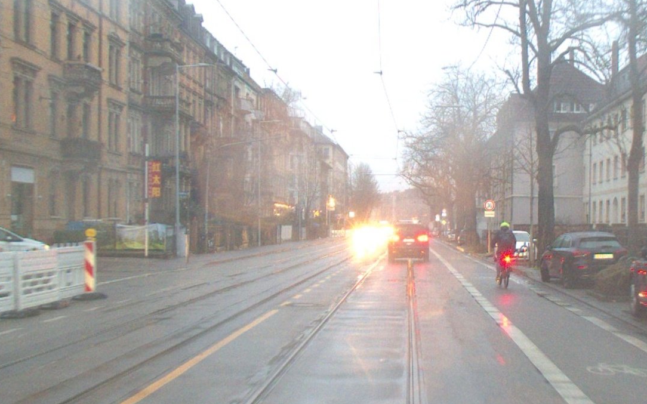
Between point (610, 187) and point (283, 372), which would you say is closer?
point (283, 372)

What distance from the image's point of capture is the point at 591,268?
24808 mm

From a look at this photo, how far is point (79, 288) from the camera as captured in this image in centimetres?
2070

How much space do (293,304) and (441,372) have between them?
9022 mm

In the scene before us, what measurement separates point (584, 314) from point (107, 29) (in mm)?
42493

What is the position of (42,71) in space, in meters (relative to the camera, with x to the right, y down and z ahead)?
(-12.53, -5.58, 45.16)

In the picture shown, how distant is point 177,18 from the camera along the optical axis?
70.7 metres

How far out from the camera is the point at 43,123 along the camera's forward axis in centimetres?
4601

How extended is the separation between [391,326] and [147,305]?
7982 mm

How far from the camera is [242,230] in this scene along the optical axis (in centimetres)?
6302

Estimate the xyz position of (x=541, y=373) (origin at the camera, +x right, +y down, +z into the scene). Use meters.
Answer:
(2.40, 1.81, 10.44)

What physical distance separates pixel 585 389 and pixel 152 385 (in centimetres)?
434

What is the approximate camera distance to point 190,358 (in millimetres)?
11640

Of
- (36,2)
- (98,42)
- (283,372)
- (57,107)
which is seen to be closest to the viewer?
(283,372)

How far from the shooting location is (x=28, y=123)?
44943 mm

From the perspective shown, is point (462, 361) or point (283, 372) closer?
point (283, 372)

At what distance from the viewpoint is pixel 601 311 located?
62.0 feet

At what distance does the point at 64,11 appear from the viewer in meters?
48.7

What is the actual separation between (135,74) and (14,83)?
63.2 feet

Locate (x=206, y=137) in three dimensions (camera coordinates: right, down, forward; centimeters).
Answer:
(-914, -484, 7798)

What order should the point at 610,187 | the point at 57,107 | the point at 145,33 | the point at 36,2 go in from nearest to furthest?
1. the point at 36,2
2. the point at 57,107
3. the point at 145,33
4. the point at 610,187

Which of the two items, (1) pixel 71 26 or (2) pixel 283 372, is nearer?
(2) pixel 283 372

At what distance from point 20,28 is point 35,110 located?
3504 mm
